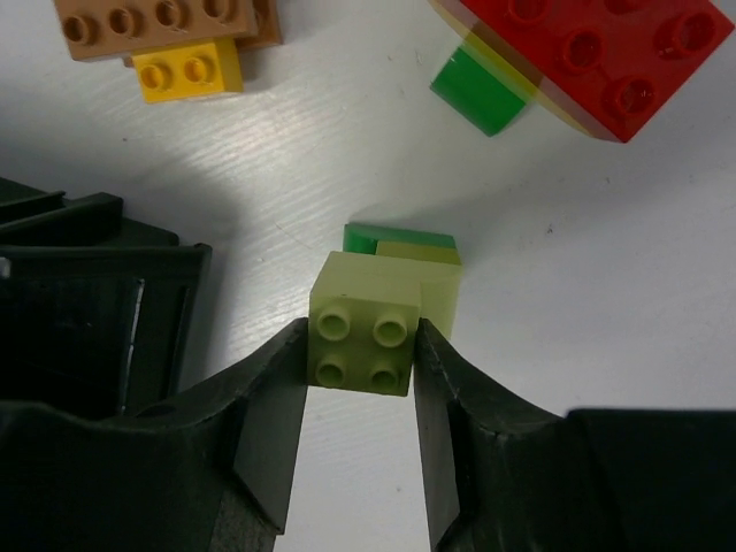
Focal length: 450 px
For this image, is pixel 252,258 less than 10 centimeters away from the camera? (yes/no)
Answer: no
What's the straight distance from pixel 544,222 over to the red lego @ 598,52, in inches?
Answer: 3.9
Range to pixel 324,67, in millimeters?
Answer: 176
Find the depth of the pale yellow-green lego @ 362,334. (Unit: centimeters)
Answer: 13.5
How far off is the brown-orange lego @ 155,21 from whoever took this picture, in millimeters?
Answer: 139
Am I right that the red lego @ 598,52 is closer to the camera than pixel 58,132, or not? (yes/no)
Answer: yes
